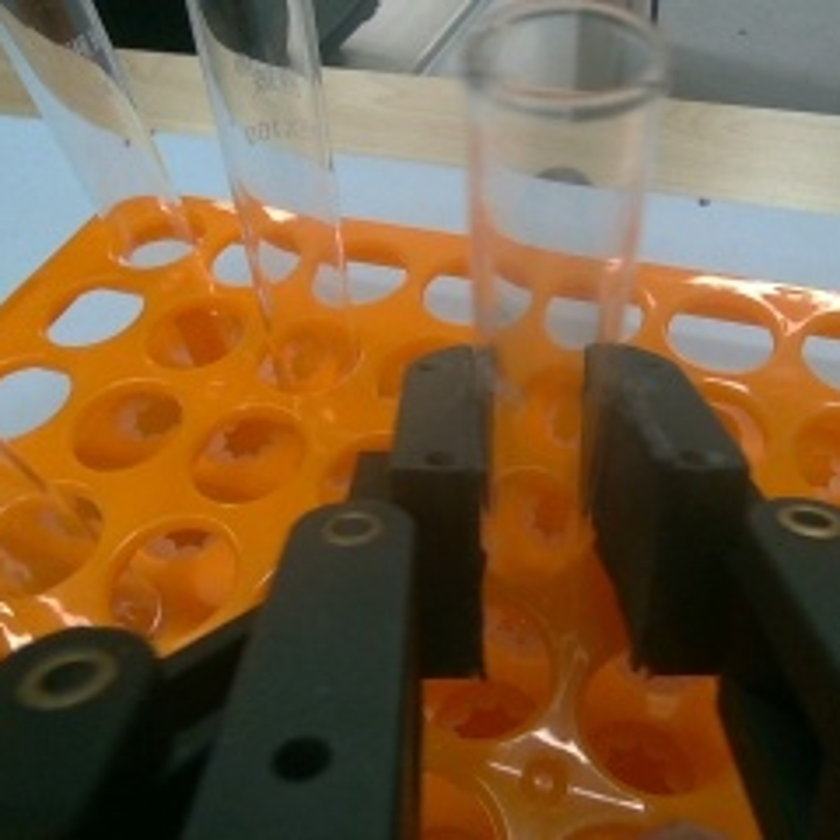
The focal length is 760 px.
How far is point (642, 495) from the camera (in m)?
0.080
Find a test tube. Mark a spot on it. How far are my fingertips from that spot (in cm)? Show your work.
Where the fingertips would meet: at (542, 464), depth ≈ 11.2 cm
Test tube: at (89, 68), depth ≈ 12.0 cm
Ahead = object depth - fingertip depth = 12.0 - 11.2 = 0.8 cm
Right of the fingertips ≈ -7.1 cm
Down from the fingertips ≈ -6.2 cm
Straight-line distance = √(ahead² + right² + down²) = √(0.8² + (-7.1)² + (-6.2)²) = 9.5 cm
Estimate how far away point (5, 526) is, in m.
0.101
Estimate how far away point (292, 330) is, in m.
0.129
